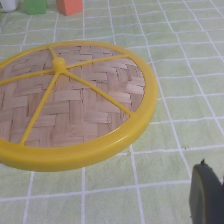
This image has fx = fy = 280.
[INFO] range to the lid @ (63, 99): 11.9 inches
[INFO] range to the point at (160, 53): 16.5 inches
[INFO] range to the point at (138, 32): 18.5 inches
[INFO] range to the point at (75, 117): 11.3 inches
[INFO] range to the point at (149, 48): 16.9 inches
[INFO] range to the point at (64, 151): 10.3 inches
